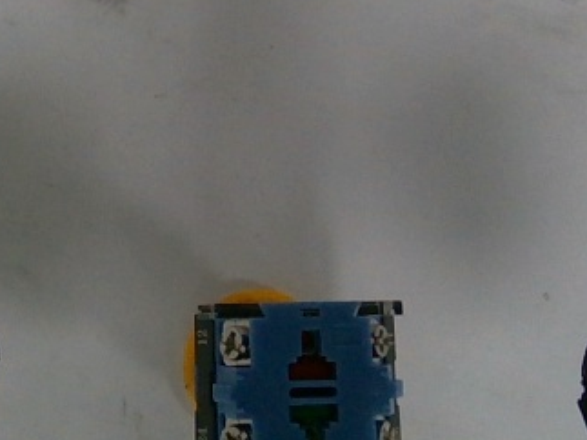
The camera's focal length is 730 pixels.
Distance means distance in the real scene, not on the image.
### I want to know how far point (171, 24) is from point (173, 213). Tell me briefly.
roughly 54 millimetres

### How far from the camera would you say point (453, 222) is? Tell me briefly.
Close to 207 millimetres.

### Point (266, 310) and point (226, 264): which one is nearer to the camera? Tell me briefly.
Point (266, 310), I think.

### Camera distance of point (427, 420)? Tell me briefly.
Approximately 198 millimetres.

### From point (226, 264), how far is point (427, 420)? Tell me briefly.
Looks like 66 millimetres.

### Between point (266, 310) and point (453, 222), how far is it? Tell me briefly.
roughly 100 millimetres

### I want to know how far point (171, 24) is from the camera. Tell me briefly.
200 millimetres from the camera.

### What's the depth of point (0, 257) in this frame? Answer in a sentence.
The depth is 183 millimetres.

